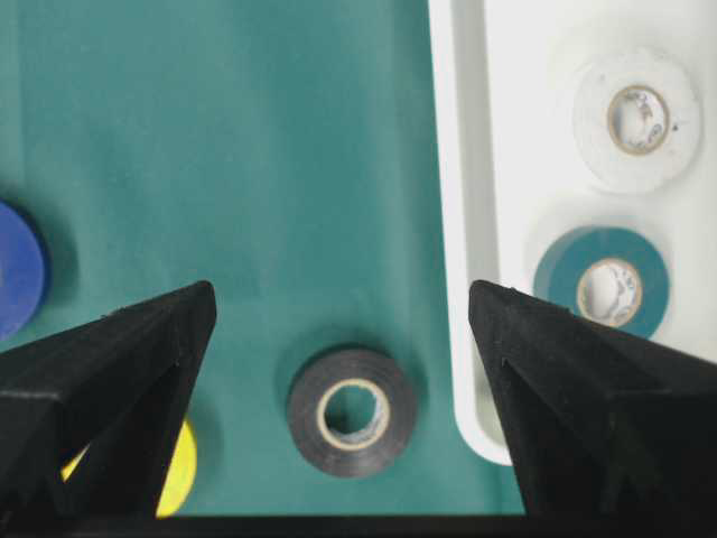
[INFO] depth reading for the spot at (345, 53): 0.367 m.
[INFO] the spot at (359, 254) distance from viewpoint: 0.377 m.
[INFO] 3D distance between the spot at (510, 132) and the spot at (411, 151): 0.055 m.
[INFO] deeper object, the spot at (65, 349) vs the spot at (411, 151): The spot at (411, 151).
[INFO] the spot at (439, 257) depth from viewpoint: 0.384 m.
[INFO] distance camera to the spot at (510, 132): 0.386 m.
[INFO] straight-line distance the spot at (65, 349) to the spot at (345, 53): 0.291 m.
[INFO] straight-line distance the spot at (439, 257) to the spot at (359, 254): 0.043 m.
